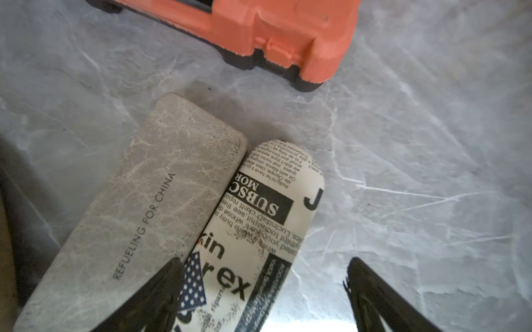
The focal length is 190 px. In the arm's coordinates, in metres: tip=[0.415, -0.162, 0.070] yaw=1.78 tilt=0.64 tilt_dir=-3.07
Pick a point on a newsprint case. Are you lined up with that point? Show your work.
Newsprint case: at (259, 206)
Where the gripper would land if lowered straight down: (262, 258)
Offset right in the picture ≈ -0.002 m
Offset up in the picture ≈ 0.029 m
Picture right, in the arm's axes = (cos(yaw), sin(yaw)) = (cos(1.78), sin(1.78)) = (-0.208, 0.978)
Picture up, in the arm's axes = (-sin(yaw), cos(yaw)) = (-0.978, -0.208)
Move = offset right × picture right + offset up × picture up = -0.002 × (-0.208, 0.978) + 0.029 × (-0.978, -0.208) = (-0.028, -0.008) m
Target = tip + move = (0.415, -0.162) + (-0.028, -0.008) = (0.387, -0.170) m
Length of the move = √((-0.028)² + (-0.008)²) = 0.029 m
Lined up (within 0.02 m)? 0.029 ≥ 0.02, so no
